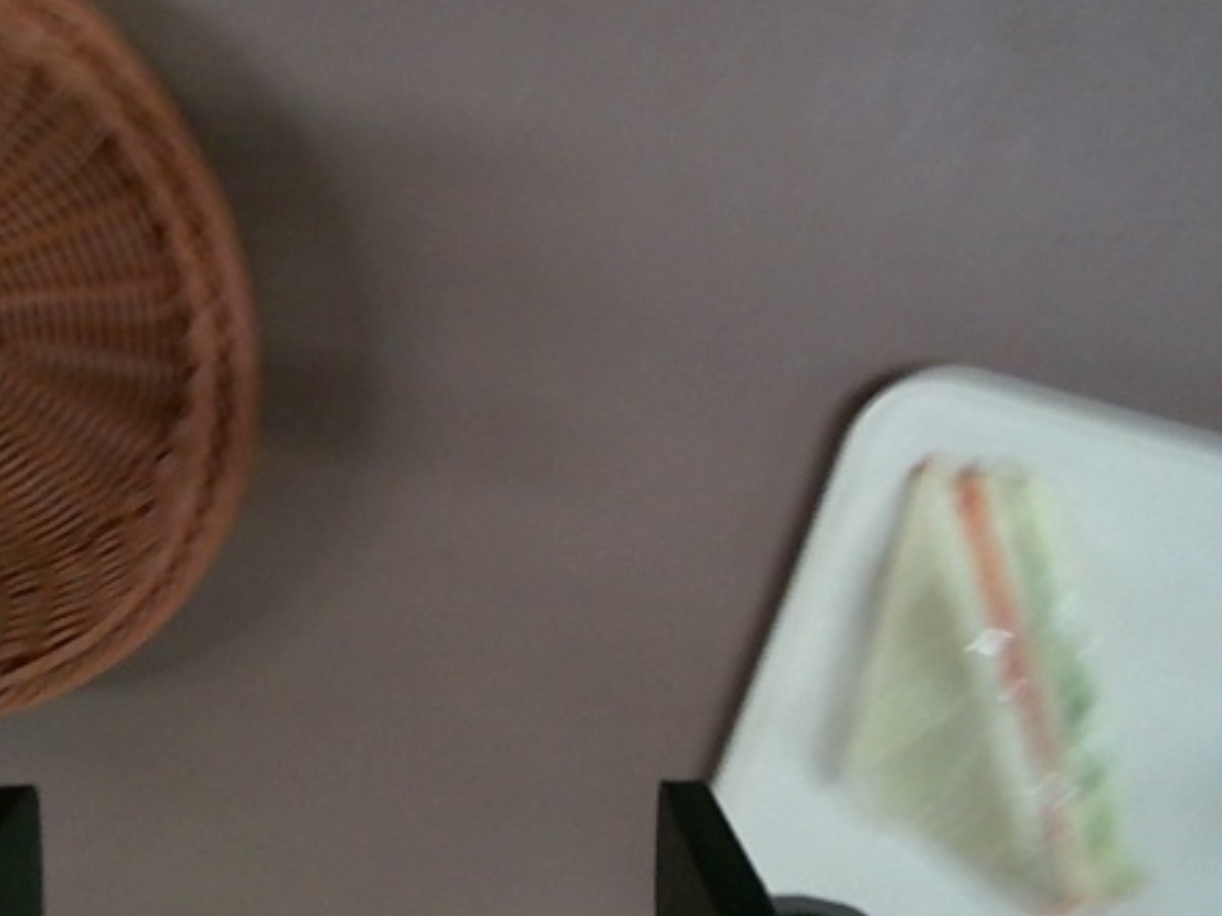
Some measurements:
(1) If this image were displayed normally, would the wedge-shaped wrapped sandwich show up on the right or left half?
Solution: Right.
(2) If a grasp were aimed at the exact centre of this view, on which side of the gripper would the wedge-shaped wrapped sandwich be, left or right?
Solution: Right.
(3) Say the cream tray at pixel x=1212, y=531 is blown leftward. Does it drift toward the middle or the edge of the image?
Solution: The middle.
